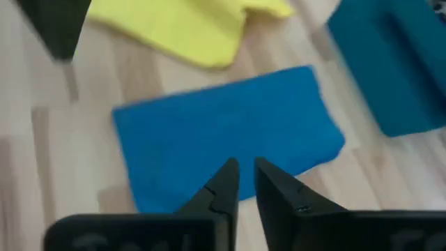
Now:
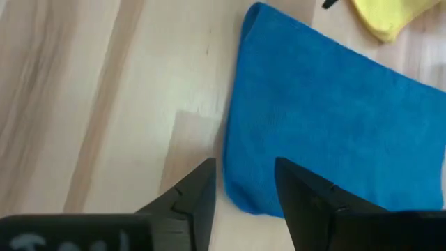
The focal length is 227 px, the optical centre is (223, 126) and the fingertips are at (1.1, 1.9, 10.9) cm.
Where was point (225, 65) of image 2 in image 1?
[115, 148]
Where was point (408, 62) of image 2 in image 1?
[257, 65]
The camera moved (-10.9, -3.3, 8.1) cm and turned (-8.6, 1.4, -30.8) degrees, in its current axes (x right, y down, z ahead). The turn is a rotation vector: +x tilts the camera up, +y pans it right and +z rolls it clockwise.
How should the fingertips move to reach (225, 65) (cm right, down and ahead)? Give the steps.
Same point in image 1: (115, 148)
Lens distortion: small
With the camera's turn undone = (115, 148) rotated by (8.6, -1.4, 30.8) degrees = (120, 54)
Disparity in x = 120 - 225 = -105 px
Pixels from centre = 120 - 223 = -103 px
Depth = (focal length * move right - pixels from centre * move ahead) / disparity = (227 * (-10.9) - (-103) * 8.1) / (-105) = (-2474.3 - (-834.3)) / (-105) = -1640 / (-105) = 15.6 cm
Right of the camera = (x - centre x) * depth / focal length = (225 - 223) * 15.6 / 227 = 0.1 cm
Down from the camera = (y - centre y) * depth / focal length = (65 - 126) * 15.6 / 227 = -4.2 cm
From the fingertips = (right, down, depth) - fingertips = (0.1, -4.2, 15.6) - (1.1, 1.9, 10.9) = (-1.0, -6.1, 4.7) cm
Between the fingers? no
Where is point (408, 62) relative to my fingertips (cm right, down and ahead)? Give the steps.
Same point in image 1: (257, 65)
Lens distortion: small
With the camera's turn undone = (257, 65) rotated by (8.6, -1.4, 30.8) degrees = (290, 55)
Disparity in x = 290 - 408 = -118 px
Pixels from centre = 290 - 223 = 67 px
Depth = (focal length * move right - pixels from centre * move ahead) / disparity = (227 * (-10.9) - 67 * 8.1) / (-118) = (-2474.3 - 542.7) / (-118) = -3017 / (-118) = 25.6 cm
Right of the camera: about 21.2 cm
Down from the camera: about -7.3 cm
From the fingertips = (right, down, depth) - fingertips = (21.2, -7.3, 25.6) - (1.1, 1.9, 10.9) = (20.1, -9.2, 14.7) cm
Between the fingers? no
